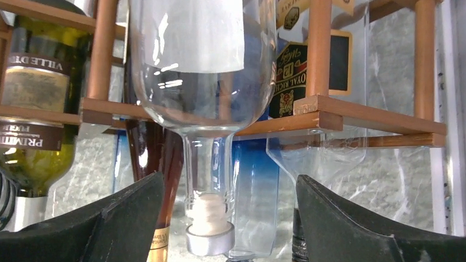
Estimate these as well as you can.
Input: After spinning the image a half circle, would the dark bottle located at (154, 142) lie right or left of centre?
Output: right
Input: Trimming one side off the image so that the rack located at (322, 112) stays in, which side goes, the left or right?
Output: left
Input: Tap the green wine bottle located at (34, 146) on its side nearest the dark bottle located at (154, 142). Does it scoot left or right as the camera sees it?
Output: left
